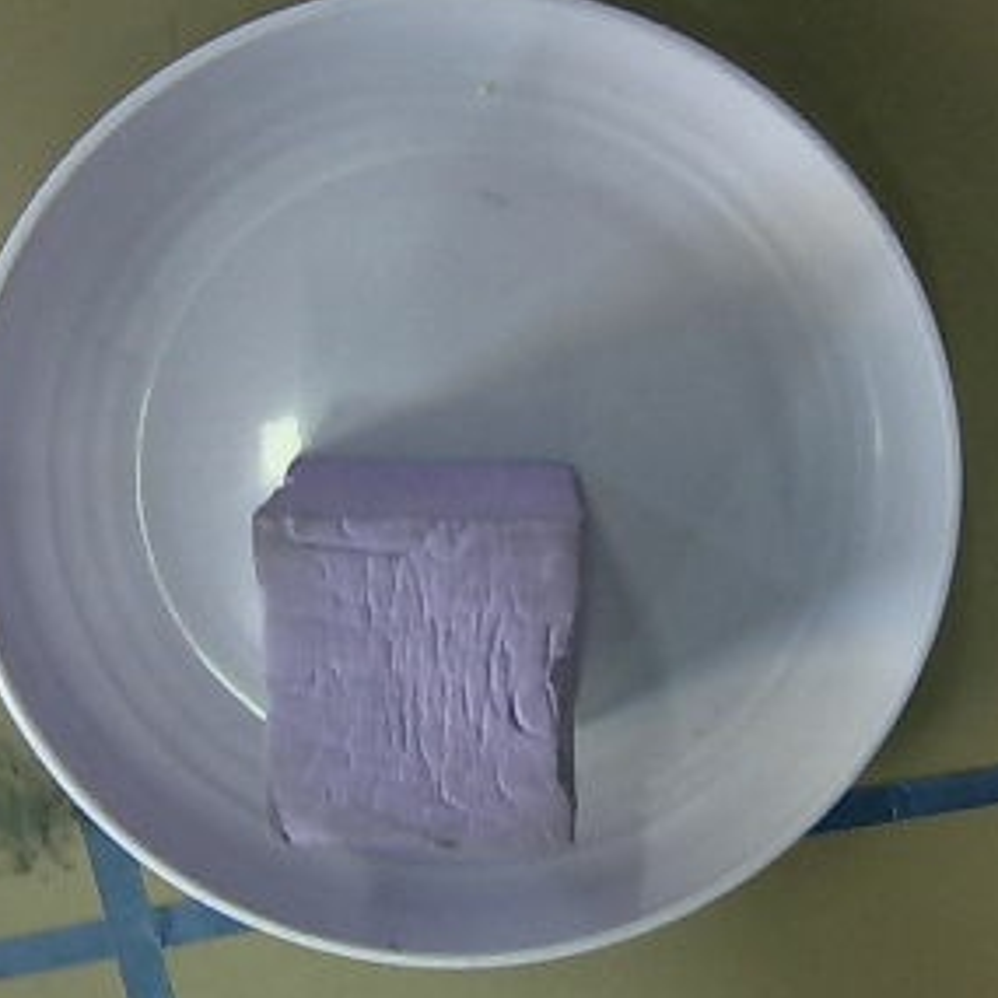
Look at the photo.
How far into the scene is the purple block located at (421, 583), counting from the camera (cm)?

Roughly 30.9 centimeters.

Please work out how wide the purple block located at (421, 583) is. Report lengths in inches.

Maybe 2.3 inches.

